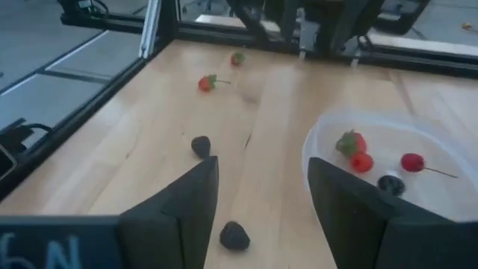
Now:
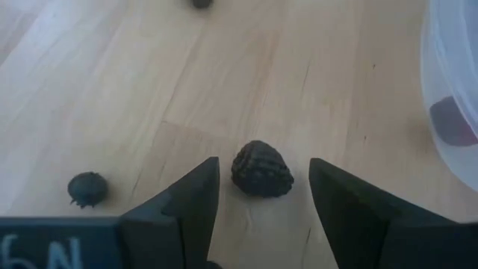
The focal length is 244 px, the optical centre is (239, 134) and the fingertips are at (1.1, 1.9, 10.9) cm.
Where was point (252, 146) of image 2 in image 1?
[228, 223]
